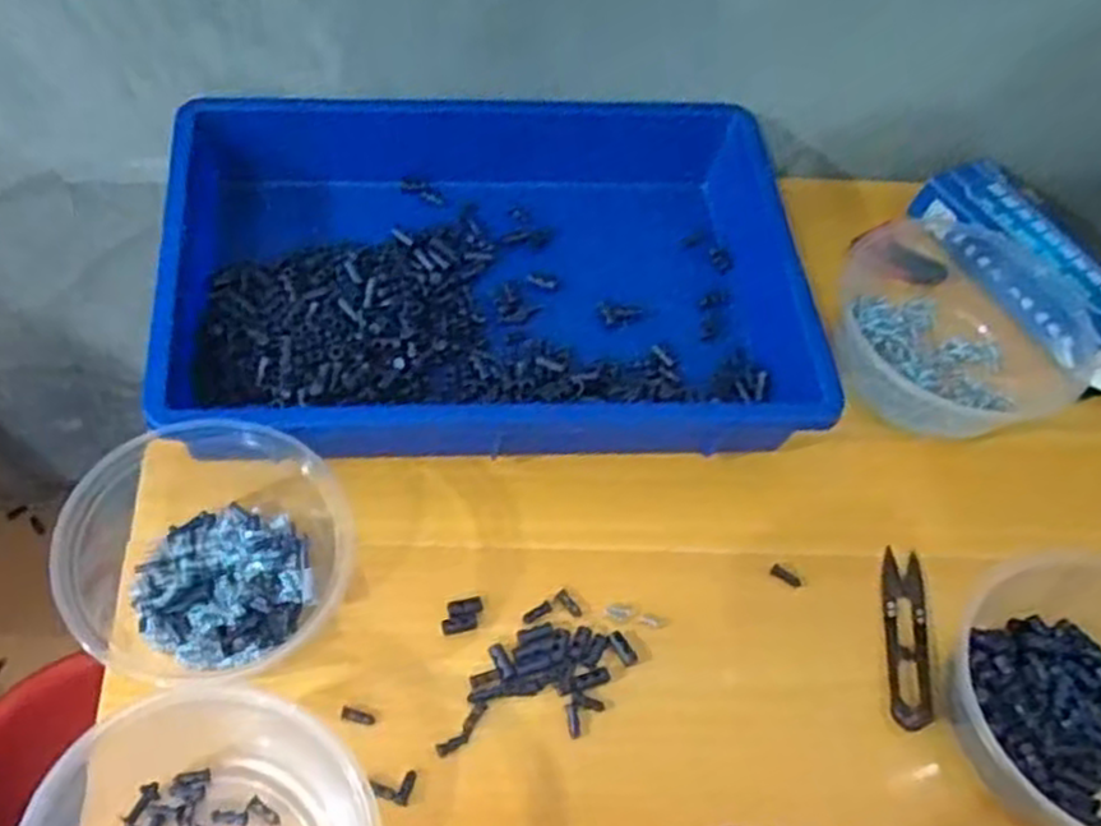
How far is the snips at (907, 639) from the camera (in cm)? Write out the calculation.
Edge pixels: (891, 547), (905, 731)
True size ~ 9.7 cm
Apparent size = sqrt((905 - 891)**2 + (731 - 547)**2) = 185 px
Focal length ~ 930 px
Distance = focal length * true size / apparent size = 930 * 9.7 / 185 = 48.8 cm
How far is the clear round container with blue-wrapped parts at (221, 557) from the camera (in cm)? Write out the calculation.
Edge pixels: (50, 551), (355, 551)
True size ~ 15.2 cm
Apparent size = 355 - 50 = 305 px
Distance = focal length * true size / apparent size = 930 * 15.2 / 305 = 46.3 cm
